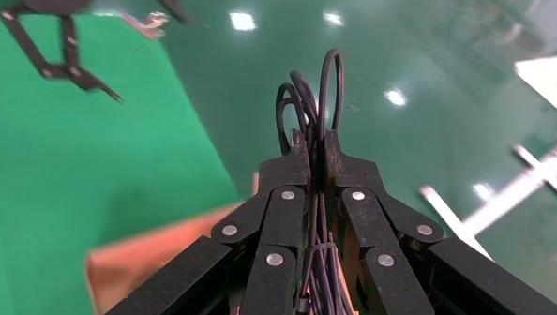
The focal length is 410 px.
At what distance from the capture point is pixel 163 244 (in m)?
0.419

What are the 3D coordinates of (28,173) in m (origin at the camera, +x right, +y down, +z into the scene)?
(-0.267, 0.017, 0.442)

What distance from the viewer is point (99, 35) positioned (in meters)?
0.624

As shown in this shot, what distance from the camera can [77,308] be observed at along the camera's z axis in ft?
1.252

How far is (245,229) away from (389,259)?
0.036 meters

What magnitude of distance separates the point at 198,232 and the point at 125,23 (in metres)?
0.408

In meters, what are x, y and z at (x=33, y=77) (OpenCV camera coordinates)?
(-0.316, -0.103, 0.526)

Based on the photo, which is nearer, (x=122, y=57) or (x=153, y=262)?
(x=153, y=262)

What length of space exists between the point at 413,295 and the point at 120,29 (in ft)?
2.215

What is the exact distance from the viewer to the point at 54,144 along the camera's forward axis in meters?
0.477

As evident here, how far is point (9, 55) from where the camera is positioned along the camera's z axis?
53.3cm

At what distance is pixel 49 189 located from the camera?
44.0 cm

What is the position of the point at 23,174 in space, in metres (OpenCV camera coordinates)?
(-0.271, 0.018, 0.440)

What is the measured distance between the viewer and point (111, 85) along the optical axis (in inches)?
22.28

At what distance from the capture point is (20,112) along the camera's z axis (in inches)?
19.09

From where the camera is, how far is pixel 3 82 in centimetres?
50.4

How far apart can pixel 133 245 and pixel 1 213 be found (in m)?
0.140

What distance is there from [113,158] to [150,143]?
0.167 feet

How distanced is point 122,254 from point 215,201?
0.475 ft
